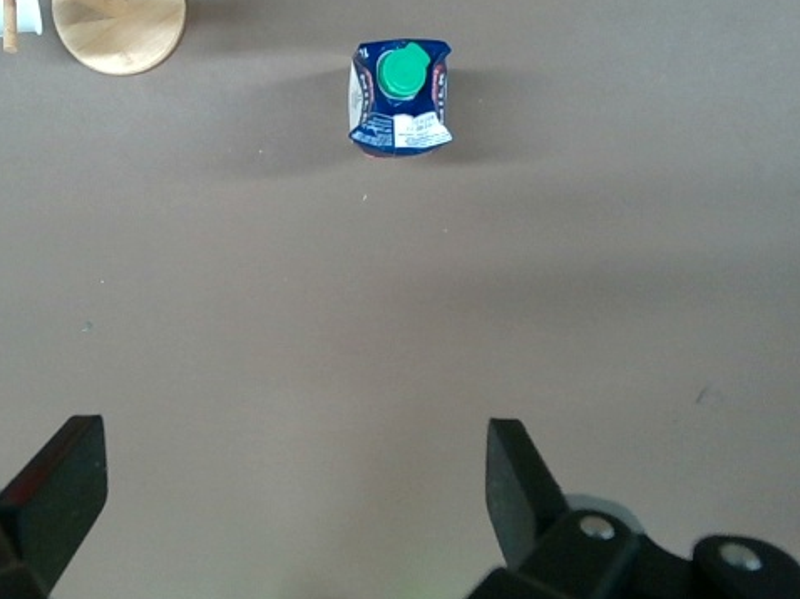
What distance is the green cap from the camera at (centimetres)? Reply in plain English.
Around 41.2 cm.
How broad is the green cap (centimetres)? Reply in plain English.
Around 3.2 cm, I'd say.
